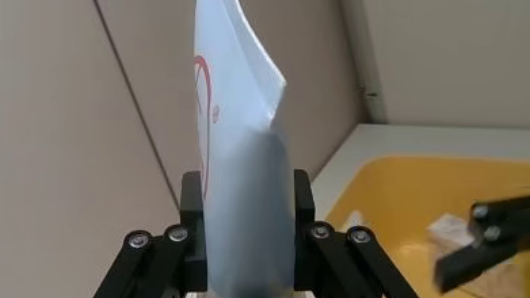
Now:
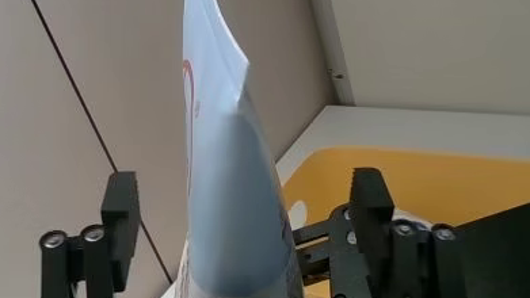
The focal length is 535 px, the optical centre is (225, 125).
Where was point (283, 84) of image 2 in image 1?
[320, 101]
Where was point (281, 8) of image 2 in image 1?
[318, 25]
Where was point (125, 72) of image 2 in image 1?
[177, 80]
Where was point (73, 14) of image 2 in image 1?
[132, 19]
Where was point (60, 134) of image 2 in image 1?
[117, 140]
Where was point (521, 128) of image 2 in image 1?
out of view
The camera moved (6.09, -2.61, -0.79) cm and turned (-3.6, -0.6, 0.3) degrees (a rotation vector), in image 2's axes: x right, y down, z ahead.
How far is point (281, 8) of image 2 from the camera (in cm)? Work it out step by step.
Match in image 1: (318, 25)
Lens distortion: small
With the camera's turn undone = (318, 25) rotated by (3.6, 0.6, -0.3) degrees = (325, -11)
Shift in x = 325 - 281 = 44 px
Pixels from centre = 325 - 225 = 100 px
Depth = (focal length * move right - pixels from centre * move ahead) / shift = (535 * 6.09 - 100 * (-0.79)) / 44 = (3258.15 - (-79)) / 44 = 3337.15 / 44 = 75.8 cm
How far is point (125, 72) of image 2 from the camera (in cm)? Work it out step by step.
Match in image 1: (177, 80)
Lens distortion: small
With the camera's turn undone = (177, 80) rotated by (3.6, 0.6, -0.3) degrees = (182, 46)
Shift in x = 182 - 125 = 57 px
Pixels from centre = 182 - 225 = -43 px
Depth = (focal length * move right - pixels from centre * move ahead) / shift = (535 * 6.09 - (-43) * (-0.79)) / 57 = (3258.15 - 33.97) / 57 = 3224.18 / 57 = 56.6 cm
